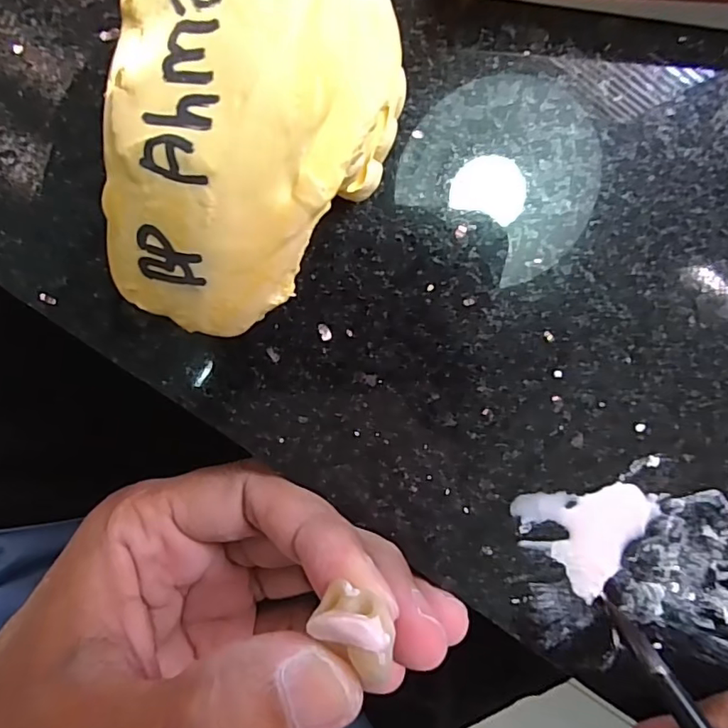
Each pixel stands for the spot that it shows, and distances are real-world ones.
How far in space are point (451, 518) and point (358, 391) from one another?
3.7cm

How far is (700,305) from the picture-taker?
0.121m

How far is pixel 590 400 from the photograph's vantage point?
12.3cm

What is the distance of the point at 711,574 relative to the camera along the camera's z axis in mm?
132

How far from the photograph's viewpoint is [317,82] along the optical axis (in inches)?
3.02

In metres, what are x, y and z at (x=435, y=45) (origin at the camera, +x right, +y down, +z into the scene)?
(0.014, -0.064, 0.109)

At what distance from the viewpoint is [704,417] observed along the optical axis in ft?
0.412

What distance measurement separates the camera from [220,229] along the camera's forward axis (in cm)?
8.3

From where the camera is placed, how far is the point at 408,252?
11.5cm

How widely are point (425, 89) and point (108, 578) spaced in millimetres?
128

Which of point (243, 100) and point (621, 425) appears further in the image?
point (621, 425)

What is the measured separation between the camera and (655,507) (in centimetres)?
12.8

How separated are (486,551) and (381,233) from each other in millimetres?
76

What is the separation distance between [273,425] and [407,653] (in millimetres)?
52

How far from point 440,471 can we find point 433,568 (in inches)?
0.92

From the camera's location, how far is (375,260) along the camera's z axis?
4.53 inches

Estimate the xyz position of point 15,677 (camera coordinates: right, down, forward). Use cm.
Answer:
(-7.3, 6.6, 10.8)

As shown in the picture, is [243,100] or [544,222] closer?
[243,100]

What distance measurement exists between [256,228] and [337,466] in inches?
2.32

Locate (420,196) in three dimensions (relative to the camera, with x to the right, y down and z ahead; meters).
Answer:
(0.011, -0.035, 0.113)
